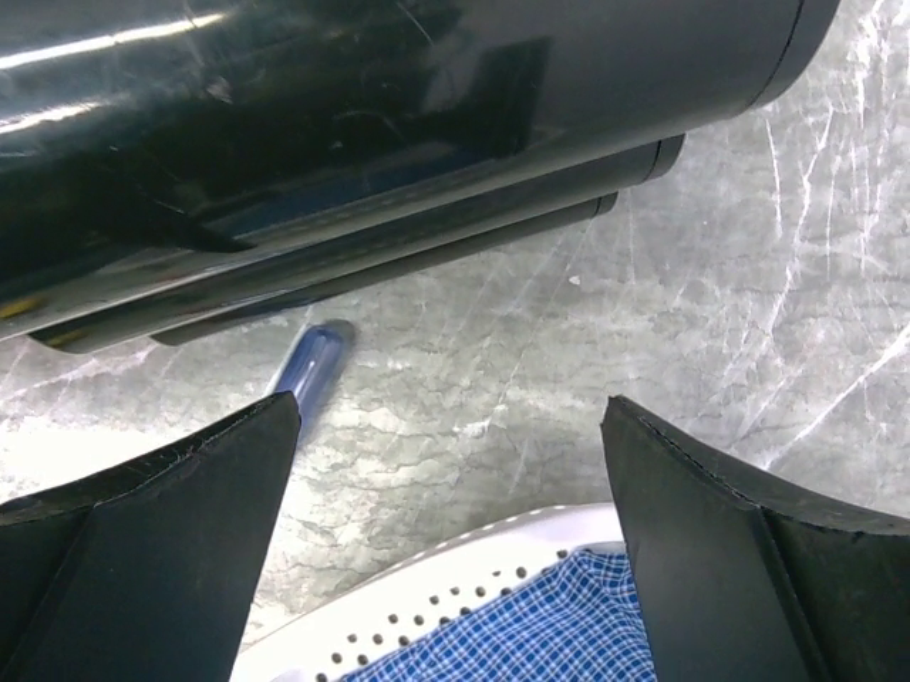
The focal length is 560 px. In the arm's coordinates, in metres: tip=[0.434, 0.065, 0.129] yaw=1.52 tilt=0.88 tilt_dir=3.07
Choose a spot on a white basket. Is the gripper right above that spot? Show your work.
White basket: pixel (289, 652)
Where the gripper would land: (449, 378)
Offset right in the picture ≈ -0.050 m
Offset up in the picture ≈ -0.082 m
Picture right, in the arm's axes = (cos(yaw), sin(yaw)) = (cos(1.52), sin(1.52)) = (0.051, 0.999)
Picture up, in the arm's axes = (-sin(yaw), cos(yaw)) = (-0.999, 0.051)
Move = offset right · picture right + offset up · picture up = -0.050 · (0.051, 0.999) + (-0.082) · (-0.999, 0.051) = (0.079, -0.054) m
Goal = tip + move = (0.434, 0.065) + (0.079, -0.054) = (0.513, 0.011) m
Distance to move = √(0.079² + (-0.054)²) = 0.096 m
Lined up (within 0.02 m)? 0.096 ≥ 0.02, so no
